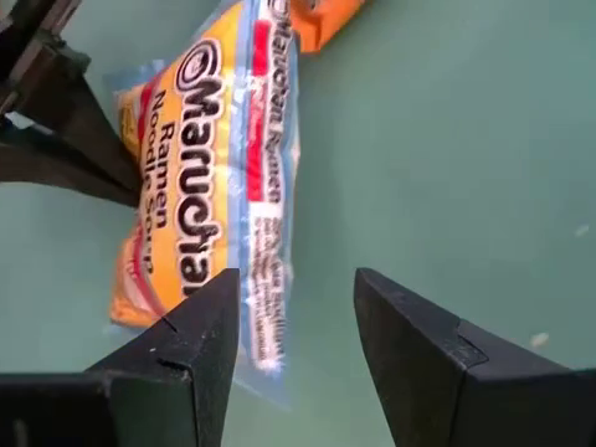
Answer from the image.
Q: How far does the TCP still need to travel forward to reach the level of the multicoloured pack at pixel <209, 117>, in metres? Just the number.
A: 0.051
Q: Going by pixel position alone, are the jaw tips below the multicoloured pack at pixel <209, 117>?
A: yes
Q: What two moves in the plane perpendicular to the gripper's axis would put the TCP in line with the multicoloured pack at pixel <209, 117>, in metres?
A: left: 0.032, up: 0.041
